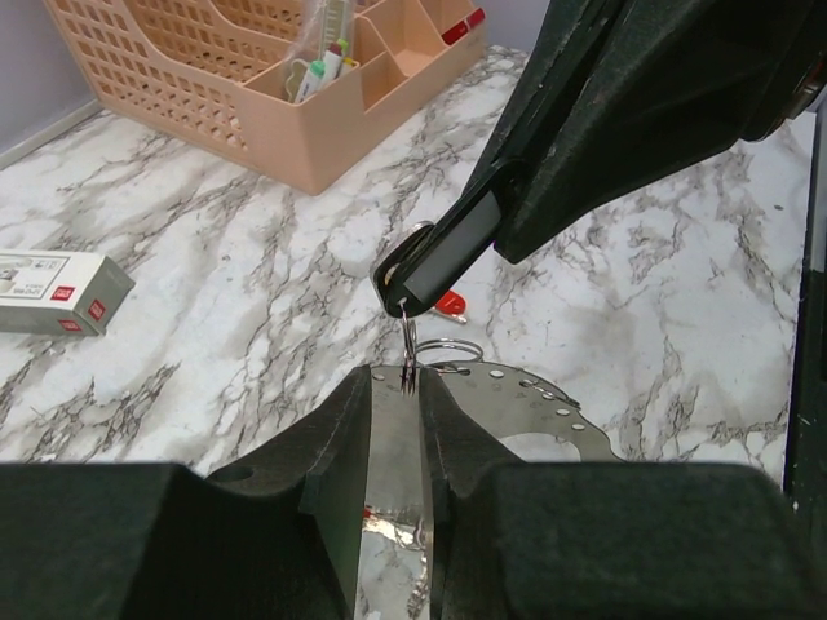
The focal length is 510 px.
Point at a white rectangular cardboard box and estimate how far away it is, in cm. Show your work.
Location: (67, 293)
Edges: (64, 333), (67, 252)
Apparent span = sqrt((67 - 64)^2 + (333 - 252)^2) = 81 px
Actual span: about 6.0 cm
Distance = focal length * actual span / apparent span = 510 * 6.0 / 81 = 37.8 cm
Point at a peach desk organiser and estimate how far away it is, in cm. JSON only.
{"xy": [188, 67], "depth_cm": 43.1}
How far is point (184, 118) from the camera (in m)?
0.495
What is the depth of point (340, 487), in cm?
10.0
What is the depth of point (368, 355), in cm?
35.0
